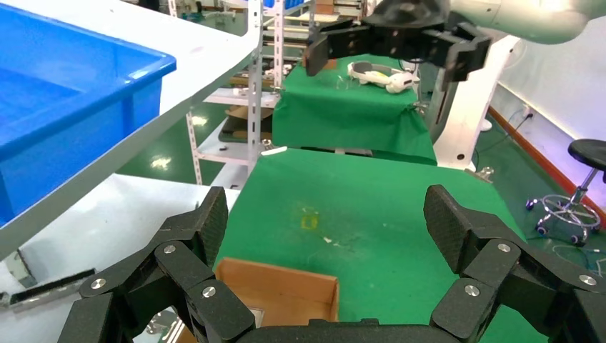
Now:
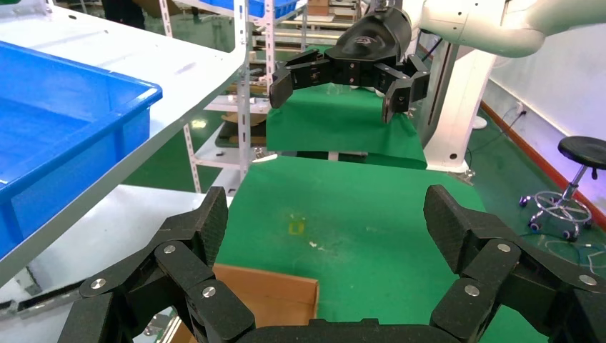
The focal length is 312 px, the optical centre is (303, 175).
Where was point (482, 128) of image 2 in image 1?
[487, 130]
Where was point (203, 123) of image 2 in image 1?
[203, 119]
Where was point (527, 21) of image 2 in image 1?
[569, 2]
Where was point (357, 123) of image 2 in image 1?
[366, 119]
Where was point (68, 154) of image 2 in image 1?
[70, 118]
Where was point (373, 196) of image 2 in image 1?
[389, 192]
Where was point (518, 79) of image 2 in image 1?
[525, 82]
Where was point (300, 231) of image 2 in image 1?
[313, 226]
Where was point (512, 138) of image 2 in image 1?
[518, 141]
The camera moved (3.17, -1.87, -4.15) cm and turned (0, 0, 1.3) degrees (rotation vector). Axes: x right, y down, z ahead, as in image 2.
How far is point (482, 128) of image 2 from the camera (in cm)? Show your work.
In image 1: (487, 130)
Lens distortion: small
Without the rotation = (487, 130) rotated by (0, 0, -1.3) degrees = (486, 126)
Shift in x = 486 - 482 = 4 px, too small to triangulate
Depth by eye ≈ 397.4 cm
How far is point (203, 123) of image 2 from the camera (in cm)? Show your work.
In image 1: (203, 119)
Lens distortion: small
Without the rotation = (203, 119) rotated by (0, 0, -1.3) degrees = (202, 121)
Shift in y = 121 - 123 = -2 px, too small to triangulate
Depth by eye ≈ 308.6 cm
